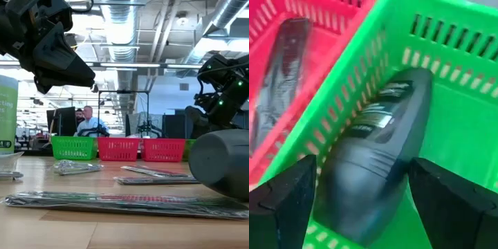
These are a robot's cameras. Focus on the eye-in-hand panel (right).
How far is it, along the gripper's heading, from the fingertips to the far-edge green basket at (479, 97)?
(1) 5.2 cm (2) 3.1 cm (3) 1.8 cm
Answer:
(1) 5.2 cm
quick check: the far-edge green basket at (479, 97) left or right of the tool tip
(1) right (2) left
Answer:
(1) right
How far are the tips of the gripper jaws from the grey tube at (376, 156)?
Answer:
1.1 cm
